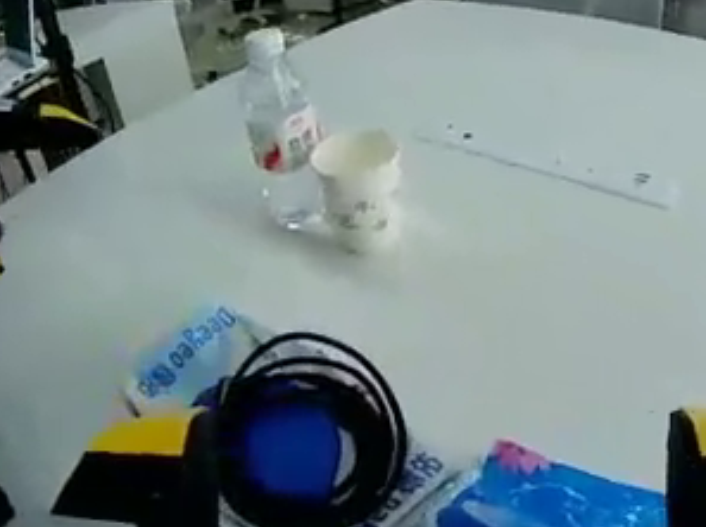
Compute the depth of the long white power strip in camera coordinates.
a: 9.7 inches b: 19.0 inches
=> b
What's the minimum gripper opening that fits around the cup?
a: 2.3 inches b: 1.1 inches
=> a
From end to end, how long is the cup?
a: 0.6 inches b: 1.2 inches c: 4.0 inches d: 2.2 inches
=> c
